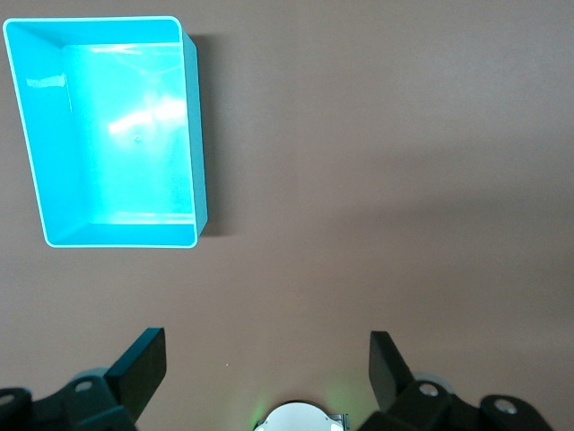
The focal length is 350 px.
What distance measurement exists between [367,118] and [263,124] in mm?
174

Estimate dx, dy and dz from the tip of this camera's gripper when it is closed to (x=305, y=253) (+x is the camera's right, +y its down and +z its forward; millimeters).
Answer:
(39, 1, 476)

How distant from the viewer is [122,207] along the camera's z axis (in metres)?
0.631

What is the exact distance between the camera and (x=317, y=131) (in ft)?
1.917

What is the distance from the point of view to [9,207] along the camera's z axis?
0.634m

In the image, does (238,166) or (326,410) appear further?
(326,410)

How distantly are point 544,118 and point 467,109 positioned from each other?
0.422 feet

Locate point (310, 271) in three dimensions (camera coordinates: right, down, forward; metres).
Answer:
(0.039, 0.097, 0.648)

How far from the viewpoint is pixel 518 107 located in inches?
22.23

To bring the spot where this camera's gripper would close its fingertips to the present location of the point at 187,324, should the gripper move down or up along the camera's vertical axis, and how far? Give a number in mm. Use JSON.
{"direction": "down", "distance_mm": 146}

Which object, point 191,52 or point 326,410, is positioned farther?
point 326,410

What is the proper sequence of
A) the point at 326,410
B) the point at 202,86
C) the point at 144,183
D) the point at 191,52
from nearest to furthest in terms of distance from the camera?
the point at 191,52, the point at 202,86, the point at 144,183, the point at 326,410

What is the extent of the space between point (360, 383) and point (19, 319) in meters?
0.702

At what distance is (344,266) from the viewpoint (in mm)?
644

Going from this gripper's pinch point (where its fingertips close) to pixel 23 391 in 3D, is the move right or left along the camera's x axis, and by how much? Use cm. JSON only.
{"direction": "left", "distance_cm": 7.5}

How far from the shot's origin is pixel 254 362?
0.702 metres

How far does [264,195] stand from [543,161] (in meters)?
0.481

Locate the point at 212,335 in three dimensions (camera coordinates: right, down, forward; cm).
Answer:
(-15.5, 23.0, 68.9)

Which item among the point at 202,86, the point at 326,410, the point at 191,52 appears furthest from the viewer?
the point at 326,410

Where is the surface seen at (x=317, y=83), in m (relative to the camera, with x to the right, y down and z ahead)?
(0.044, -0.220, 0.565)

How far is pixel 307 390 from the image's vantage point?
71.6cm

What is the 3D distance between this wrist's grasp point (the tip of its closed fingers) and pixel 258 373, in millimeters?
603

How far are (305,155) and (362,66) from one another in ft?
0.553

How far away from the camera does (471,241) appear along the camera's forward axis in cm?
62.4

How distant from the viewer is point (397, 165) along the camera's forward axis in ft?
1.951

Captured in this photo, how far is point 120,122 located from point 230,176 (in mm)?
208
